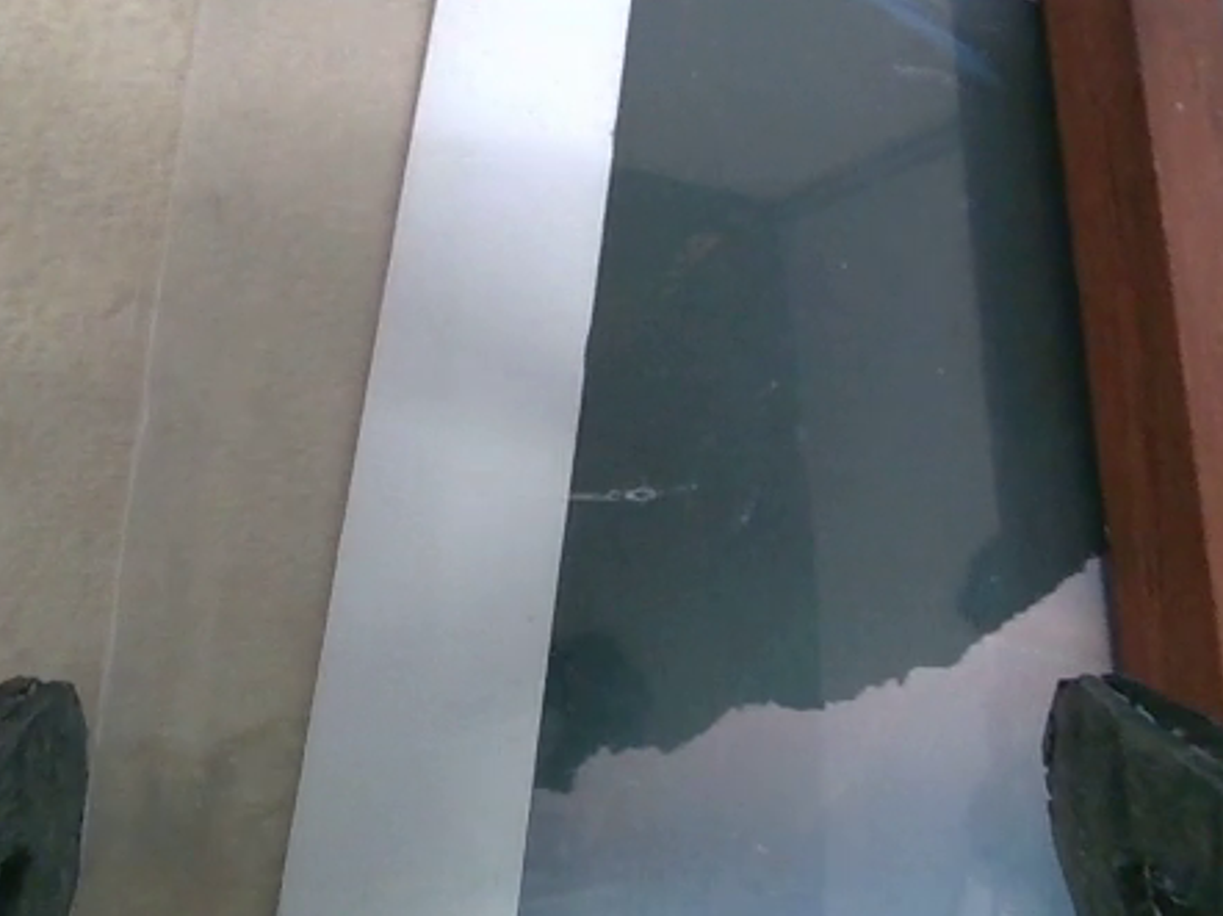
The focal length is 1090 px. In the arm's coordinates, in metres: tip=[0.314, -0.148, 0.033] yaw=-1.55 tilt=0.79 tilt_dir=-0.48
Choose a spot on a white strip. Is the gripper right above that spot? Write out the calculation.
White strip: pixel (402, 875)
Spot straight below the gripper: (477, 722)
Offset right in the picture ≈ -0.008 m
Offset up in the picture ≈ -0.015 m
Picture right, in the arm's axes = (cos(yaw), sin(yaw)) = (cos(-1.55), sin(-1.55)) = (0.021, -1.000)
Picture up, in the arm's axes = (-sin(yaw), cos(yaw)) = (1.000, 0.021)
Move = offset right · picture right + offset up · picture up = -0.008 · (0.021, -1.000) + (-0.015) · (1.000, 0.021) = (-0.015, 0.008) m
New position = tip + move = (0.314, -0.148) + (-0.015, 0.008) = (0.299, -0.140) m
Distance to move = √((-0.015)² + 0.008²) = 0.017 m
Lined up (within 0.02 m)? 0.017 < 0.02, so yes
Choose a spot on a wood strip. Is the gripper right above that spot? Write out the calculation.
Wood strip: pixel (1207, 549)
Spot straight below the gripper: (477, 722)
Offset right in the picture ≈ 0.097 m
Offset up in the picture ≈ 0.018 m
Picture right, in the arm's axes = (cos(yaw), sin(yaw)) = (cos(-1.55), sin(-1.55)) = (0.021, -1.000)
Picture up, in the arm's axes = (-sin(yaw), cos(yaw)) = (1.000, 0.021)
Move = offset right · picture right + offset up · picture up = 0.097 · (0.021, -1.000) + 0.018 · (1.000, 0.021) = (0.020, -0.097) m
New position = tip + move = (0.314, -0.148) + (0.020, -0.097) = (0.334, -0.245) m
Distance to move = √(0.020² + (-0.097)²) = 0.099 m
Lined up (within 0.02 m)? 0.099 ≥ 0.02, so no
